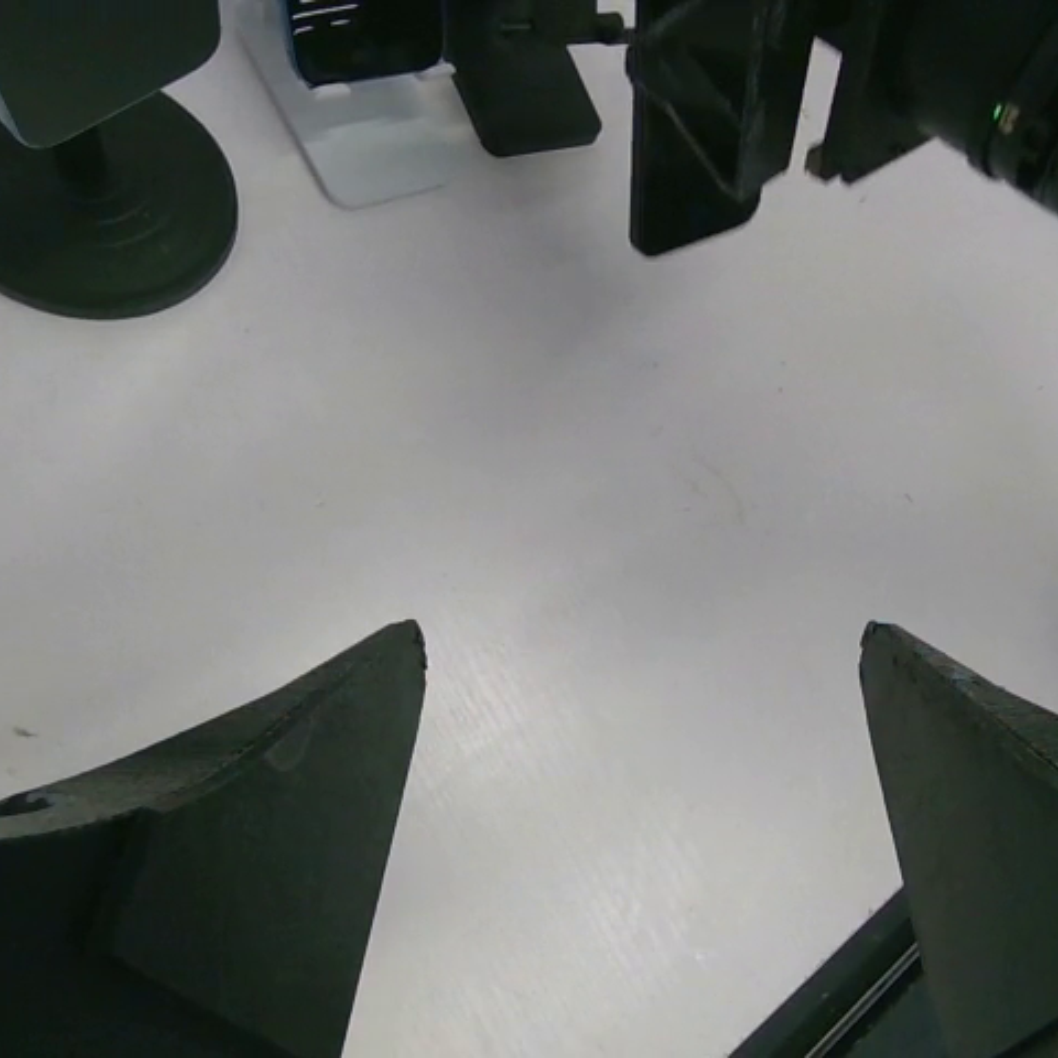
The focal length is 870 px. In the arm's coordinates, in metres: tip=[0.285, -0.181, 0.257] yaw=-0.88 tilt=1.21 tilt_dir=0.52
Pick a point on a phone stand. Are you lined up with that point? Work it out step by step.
Phone stand: pixel (84, 210)
Going straight down, the gripper lands at: (399, 734)
Offset right in the image ≈ -0.145 m
Offset up in the image ≈ 0.199 m
Image right, in the arm's axes = (cos(yaw), sin(yaw)) = (cos(-0.88), sin(-0.88)) = (0.637, -0.771)
Image up, in the arm's axes = (-sin(yaw), cos(yaw)) = (0.771, 0.637)
Move = offset right × image right + offset up × image up = -0.145 × (0.637, -0.771) + 0.199 × (0.771, 0.637) = (0.061, 0.239) m
New position = tip + move = (0.285, -0.181) + (0.061, 0.239) = (0.346, 0.058) m
Length of the move = √(0.061² + 0.239²) = 0.247 m
Lined up (within 0.02 m)? 0.247 ≥ 0.02, so no
